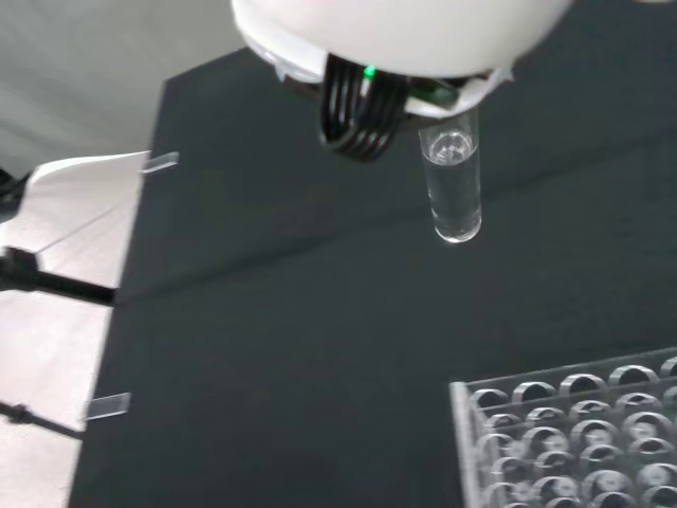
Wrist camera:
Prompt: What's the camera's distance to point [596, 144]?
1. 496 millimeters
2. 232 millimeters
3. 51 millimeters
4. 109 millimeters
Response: 1

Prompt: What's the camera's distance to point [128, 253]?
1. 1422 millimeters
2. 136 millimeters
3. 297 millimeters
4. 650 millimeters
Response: 4

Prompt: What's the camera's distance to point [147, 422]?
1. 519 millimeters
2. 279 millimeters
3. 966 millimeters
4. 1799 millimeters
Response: 1

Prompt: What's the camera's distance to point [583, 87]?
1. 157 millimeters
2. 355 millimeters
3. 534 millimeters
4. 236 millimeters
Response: 3

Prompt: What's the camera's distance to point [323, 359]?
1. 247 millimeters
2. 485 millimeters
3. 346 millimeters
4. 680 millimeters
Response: 2

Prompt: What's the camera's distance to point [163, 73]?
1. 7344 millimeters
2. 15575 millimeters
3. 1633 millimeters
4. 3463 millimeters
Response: 3

